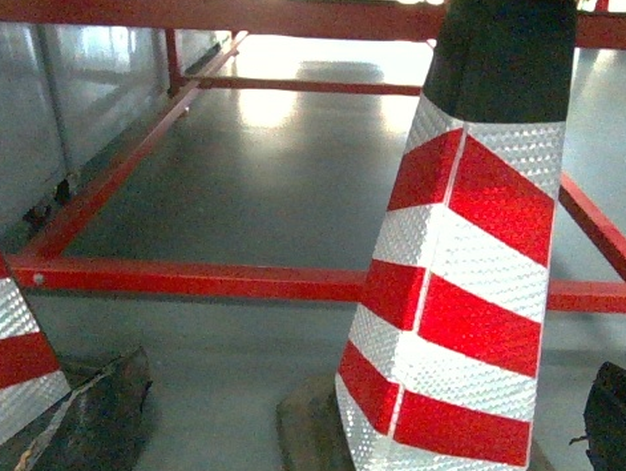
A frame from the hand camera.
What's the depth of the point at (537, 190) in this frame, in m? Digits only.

0.469

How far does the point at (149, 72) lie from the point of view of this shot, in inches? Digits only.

76.3

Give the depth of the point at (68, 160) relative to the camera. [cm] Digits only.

133.8

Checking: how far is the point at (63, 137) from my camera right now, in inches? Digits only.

51.3

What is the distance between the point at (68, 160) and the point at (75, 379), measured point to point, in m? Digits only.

0.756

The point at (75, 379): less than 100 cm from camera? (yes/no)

yes

